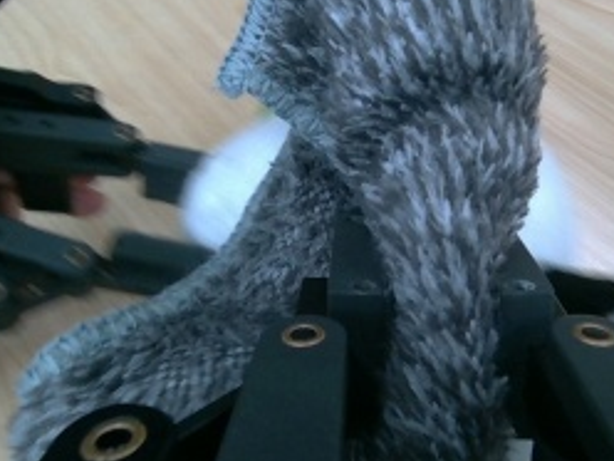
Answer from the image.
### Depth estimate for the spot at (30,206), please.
roughly 22.9 centimetres

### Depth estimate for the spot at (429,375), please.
roughly 7.4 centimetres

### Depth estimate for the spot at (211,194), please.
roughly 17.7 centimetres

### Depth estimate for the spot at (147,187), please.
roughly 20.7 centimetres

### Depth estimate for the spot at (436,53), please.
roughly 7.6 centimetres

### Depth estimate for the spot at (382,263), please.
roughly 8.2 centimetres

